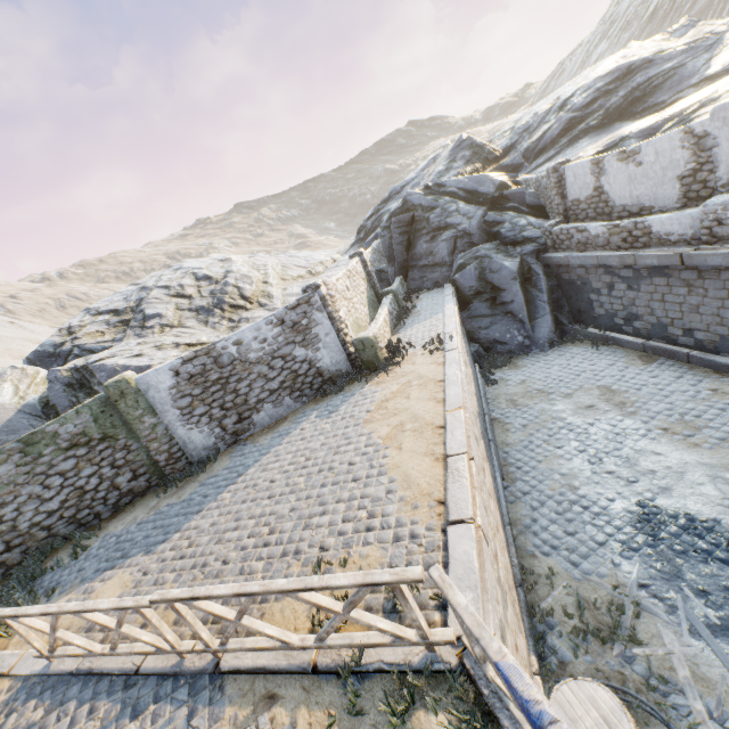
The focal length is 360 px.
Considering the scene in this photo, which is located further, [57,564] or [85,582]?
[57,564]

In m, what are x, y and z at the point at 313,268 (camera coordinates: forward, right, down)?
(22.98, -3.20, -6.07)

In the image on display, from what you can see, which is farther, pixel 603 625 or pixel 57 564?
pixel 57 564

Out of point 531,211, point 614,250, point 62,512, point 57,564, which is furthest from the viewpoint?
point 531,211

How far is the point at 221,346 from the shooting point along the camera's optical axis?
33.9ft

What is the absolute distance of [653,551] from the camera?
686cm

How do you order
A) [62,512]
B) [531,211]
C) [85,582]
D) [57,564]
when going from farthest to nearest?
[531,211] → [62,512] → [57,564] → [85,582]

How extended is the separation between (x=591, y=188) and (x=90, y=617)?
58.1ft

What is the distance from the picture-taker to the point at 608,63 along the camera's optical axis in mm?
23016

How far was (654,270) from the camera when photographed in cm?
1127

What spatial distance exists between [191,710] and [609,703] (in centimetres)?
512

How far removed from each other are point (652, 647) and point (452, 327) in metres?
8.50

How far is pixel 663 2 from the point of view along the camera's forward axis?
245 feet

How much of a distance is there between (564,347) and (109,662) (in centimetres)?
1586

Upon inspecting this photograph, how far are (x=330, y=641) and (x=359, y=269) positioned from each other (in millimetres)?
13728

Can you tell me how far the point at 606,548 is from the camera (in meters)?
7.26

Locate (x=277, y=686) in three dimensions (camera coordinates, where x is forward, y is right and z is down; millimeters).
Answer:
(4168, -996, 3680)

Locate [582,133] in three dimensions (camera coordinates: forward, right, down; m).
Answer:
(20.56, 12.31, -13.01)

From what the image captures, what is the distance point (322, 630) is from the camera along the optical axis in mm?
4066

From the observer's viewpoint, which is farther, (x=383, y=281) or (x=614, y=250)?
(x=383, y=281)

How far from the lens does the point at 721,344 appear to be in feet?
32.9

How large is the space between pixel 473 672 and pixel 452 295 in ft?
44.7

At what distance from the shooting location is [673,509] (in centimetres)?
739
